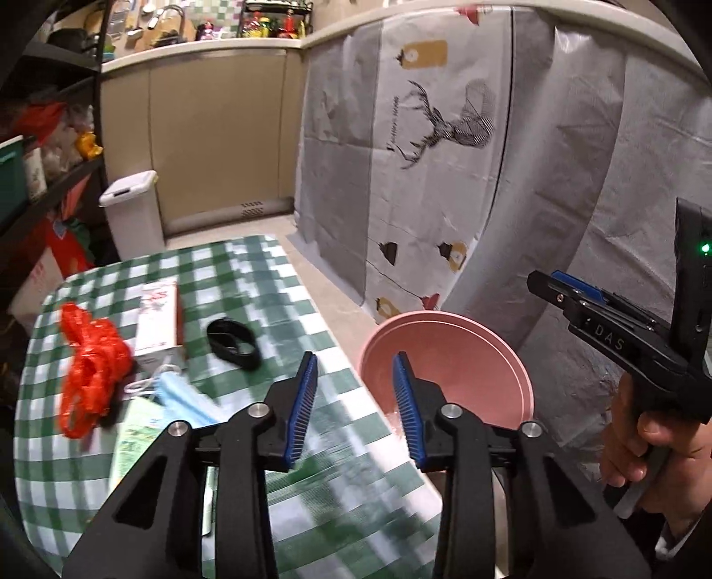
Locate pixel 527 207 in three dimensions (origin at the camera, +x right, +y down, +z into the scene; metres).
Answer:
(0.226, -0.109, 0.298)

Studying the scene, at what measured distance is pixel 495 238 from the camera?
35.3cm

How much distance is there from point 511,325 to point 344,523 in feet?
1.182

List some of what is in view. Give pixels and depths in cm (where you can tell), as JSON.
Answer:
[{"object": "red plastic bag", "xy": [89, 361]}, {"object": "red-and-white carton", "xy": [158, 316], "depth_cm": 24.3}, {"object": "blue face mask", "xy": [182, 396], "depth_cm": 18.8}, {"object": "white lidded bin", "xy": [131, 209], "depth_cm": 62.4}, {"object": "green packet", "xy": [133, 440]}, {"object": "black ring", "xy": [234, 340]}]

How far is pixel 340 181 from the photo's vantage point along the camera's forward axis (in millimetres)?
742

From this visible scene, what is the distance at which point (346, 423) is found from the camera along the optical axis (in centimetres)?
22.7

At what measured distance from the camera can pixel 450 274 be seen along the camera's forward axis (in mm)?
513

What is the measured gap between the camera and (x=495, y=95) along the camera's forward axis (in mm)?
303

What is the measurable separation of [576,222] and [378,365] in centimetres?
35.5

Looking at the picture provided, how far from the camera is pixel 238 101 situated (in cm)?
80.6

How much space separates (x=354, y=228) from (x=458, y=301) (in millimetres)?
400

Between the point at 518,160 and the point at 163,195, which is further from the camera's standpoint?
the point at 163,195

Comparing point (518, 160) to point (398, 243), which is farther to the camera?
point (398, 243)

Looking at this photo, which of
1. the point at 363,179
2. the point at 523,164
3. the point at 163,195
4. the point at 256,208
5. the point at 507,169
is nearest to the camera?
the point at 523,164

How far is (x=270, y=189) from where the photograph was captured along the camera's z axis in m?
1.138

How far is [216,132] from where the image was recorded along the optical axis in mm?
839

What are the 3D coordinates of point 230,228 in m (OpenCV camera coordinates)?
(-0.569, -0.276, 1.120)

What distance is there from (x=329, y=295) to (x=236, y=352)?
0.613 meters
